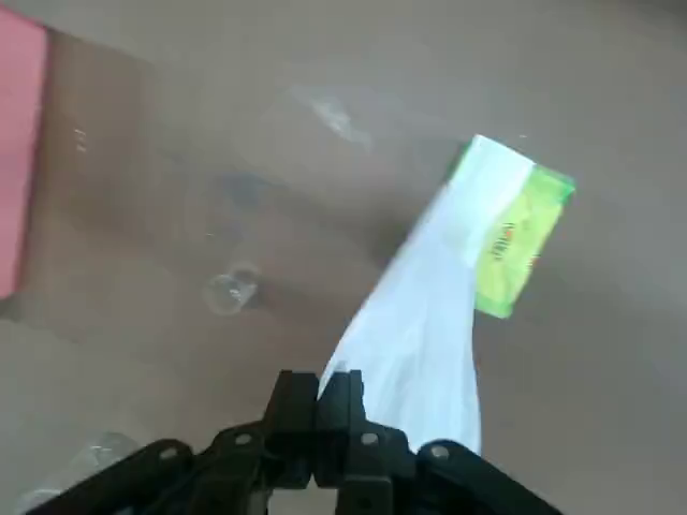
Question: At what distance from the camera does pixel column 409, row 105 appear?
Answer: 0.388 metres

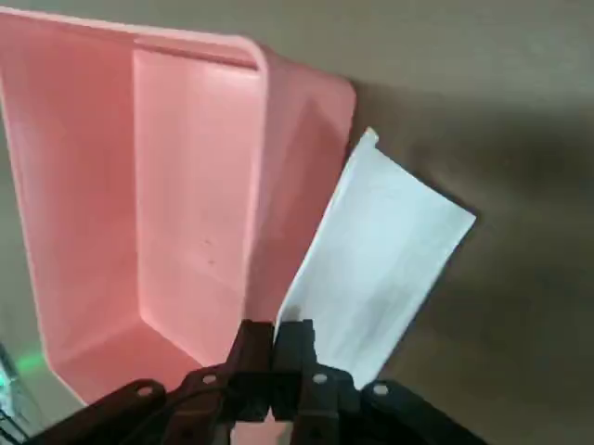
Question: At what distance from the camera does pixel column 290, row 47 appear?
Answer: 0.237 metres

